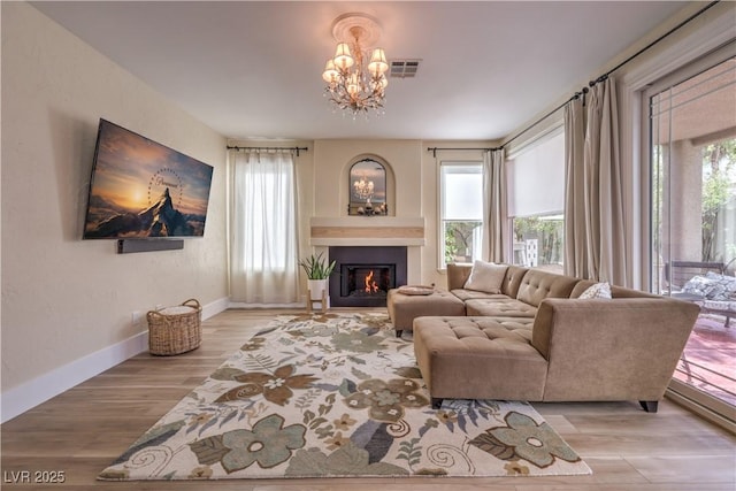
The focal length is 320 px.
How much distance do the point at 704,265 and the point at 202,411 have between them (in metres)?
3.53

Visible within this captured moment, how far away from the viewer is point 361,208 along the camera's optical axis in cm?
530

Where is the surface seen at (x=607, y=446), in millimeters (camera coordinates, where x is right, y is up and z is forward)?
(1313, -1102, 1750)

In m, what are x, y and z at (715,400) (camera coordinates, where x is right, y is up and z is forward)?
(2.18, -0.97, 2.00)

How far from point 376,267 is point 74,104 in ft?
13.3

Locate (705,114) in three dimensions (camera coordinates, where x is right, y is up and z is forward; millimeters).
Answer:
(2315, 899, 2191)

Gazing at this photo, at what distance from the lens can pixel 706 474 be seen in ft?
5.12

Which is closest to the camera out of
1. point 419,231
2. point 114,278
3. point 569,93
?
point 114,278

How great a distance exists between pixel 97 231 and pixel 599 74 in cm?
464

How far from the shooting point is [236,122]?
4.43m

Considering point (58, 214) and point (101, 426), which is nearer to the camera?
point (101, 426)

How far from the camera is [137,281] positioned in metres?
3.19

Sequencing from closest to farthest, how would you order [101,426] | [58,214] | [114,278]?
[101,426] < [58,214] < [114,278]

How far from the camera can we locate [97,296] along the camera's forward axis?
2721 mm

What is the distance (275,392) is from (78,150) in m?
2.45

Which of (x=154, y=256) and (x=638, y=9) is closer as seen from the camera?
(x=638, y=9)

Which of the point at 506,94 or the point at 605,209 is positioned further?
the point at 506,94

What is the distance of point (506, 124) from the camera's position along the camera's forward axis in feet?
14.9

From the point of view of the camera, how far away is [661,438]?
5.98 ft

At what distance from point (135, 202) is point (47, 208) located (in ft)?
2.10

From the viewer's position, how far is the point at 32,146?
2.20 meters

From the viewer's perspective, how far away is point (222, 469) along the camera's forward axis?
1578mm

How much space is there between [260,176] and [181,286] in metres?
2.17
